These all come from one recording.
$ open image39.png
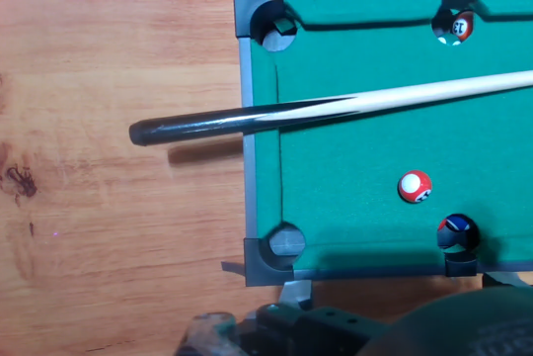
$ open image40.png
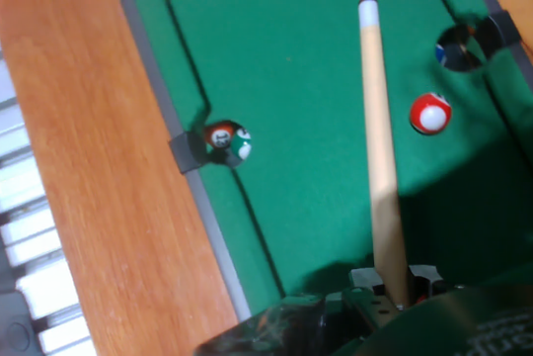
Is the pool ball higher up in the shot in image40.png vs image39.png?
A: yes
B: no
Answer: A: yes
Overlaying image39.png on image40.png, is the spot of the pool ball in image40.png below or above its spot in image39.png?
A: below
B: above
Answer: B: above
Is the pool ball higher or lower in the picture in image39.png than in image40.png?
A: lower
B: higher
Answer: A: lower
